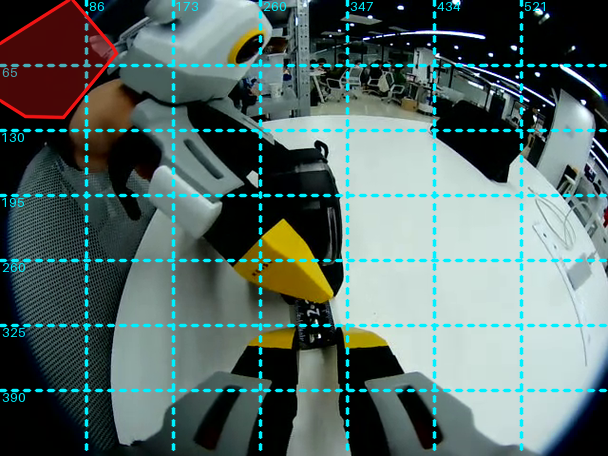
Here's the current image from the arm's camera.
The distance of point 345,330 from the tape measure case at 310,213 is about 6.4 cm.
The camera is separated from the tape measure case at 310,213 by 9.9 cm.
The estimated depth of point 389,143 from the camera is 32.7 cm.
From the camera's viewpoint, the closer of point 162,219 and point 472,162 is point 162,219.
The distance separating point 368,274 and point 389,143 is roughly 28.3 cm.
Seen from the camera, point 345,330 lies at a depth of 9.7 cm.
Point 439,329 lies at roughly 11.5 cm from the camera.
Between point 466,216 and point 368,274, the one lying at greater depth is point 466,216.
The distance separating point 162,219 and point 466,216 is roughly 38.3 cm.
